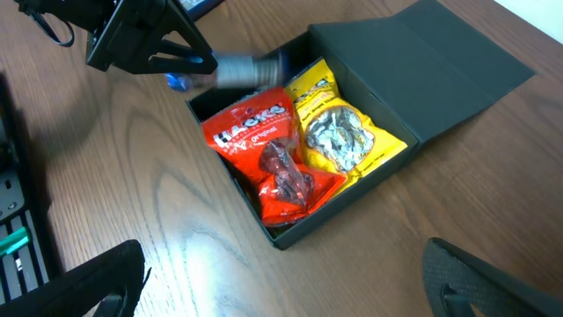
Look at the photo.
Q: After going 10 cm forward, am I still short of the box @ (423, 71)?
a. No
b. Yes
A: b.
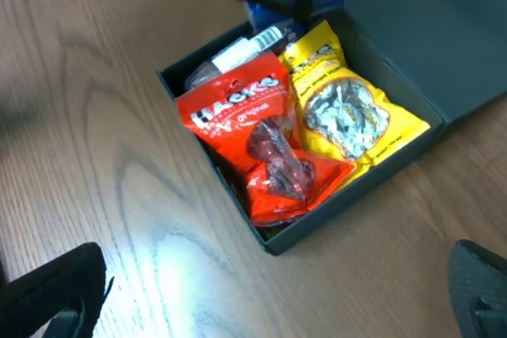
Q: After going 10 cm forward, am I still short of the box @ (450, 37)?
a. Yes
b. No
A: a.
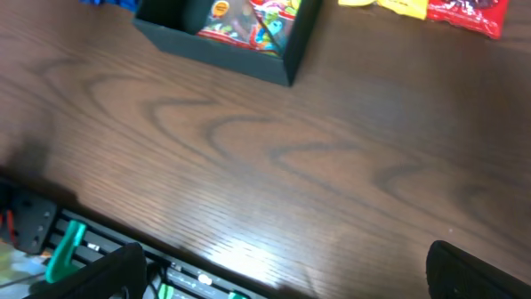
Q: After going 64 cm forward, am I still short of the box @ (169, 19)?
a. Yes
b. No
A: b.
